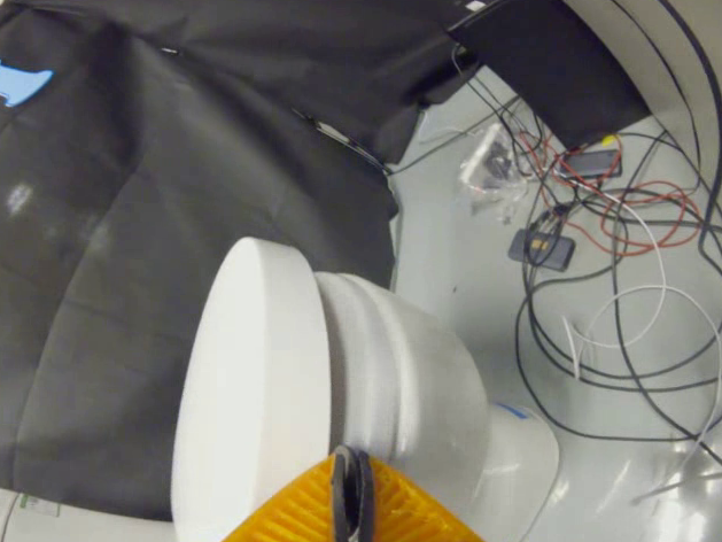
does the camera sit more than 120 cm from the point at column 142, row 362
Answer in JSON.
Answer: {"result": false}
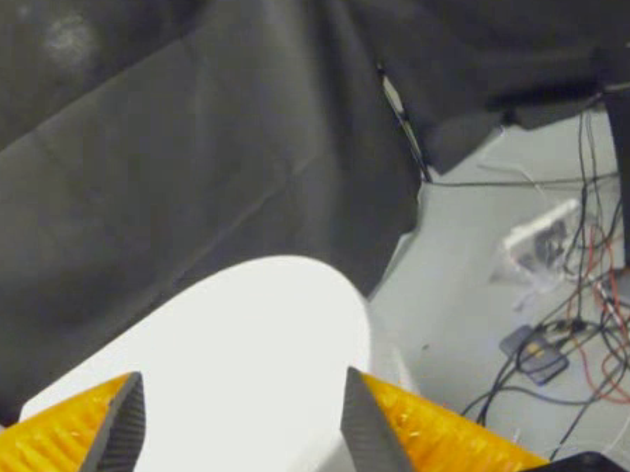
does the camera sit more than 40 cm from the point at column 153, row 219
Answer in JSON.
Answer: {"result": true}
